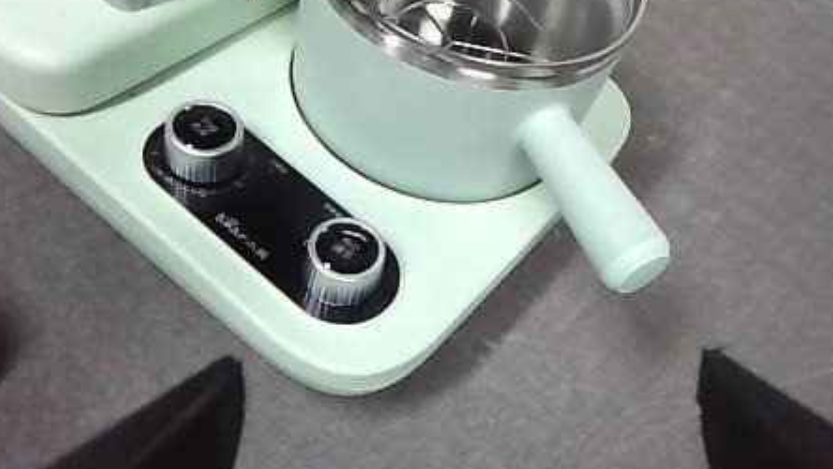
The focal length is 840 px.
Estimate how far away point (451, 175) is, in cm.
38.7
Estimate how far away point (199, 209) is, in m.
0.364
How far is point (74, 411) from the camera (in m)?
0.354
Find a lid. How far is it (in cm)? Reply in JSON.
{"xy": [528, 12], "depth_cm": 43.7}
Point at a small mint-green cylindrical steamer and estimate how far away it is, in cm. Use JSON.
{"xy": [453, 55], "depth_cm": 33.5}
